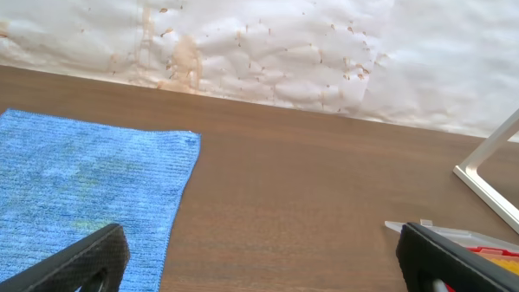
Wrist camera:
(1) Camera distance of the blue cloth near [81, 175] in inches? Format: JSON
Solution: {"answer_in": 13.3}
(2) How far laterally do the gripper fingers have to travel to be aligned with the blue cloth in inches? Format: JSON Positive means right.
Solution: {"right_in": -8.8}
